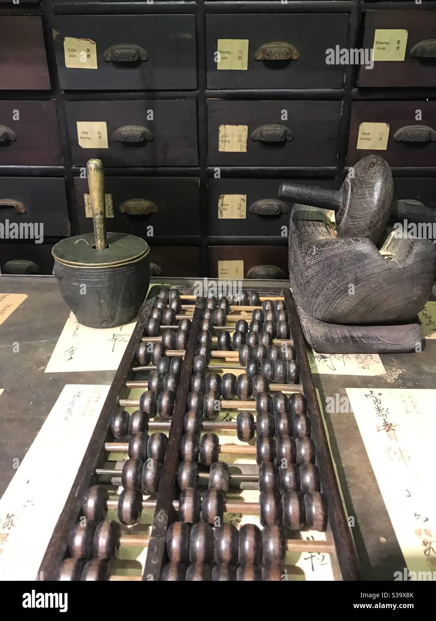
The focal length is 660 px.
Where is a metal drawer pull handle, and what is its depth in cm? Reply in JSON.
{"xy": [277, 52], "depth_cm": 96.2}
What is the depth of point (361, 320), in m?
0.819
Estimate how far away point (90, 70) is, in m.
0.989
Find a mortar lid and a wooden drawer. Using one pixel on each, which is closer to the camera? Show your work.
Mortar lid: pixel (100, 258), depth ≈ 85.3 cm
Wooden drawer: pixel (126, 52), depth ≈ 96.1 cm
Depths: 85.3 < 96.1
Closer: mortar lid
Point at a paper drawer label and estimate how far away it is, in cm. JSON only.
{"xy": [389, 44], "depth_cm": 96.2}
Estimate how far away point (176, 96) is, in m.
1.007
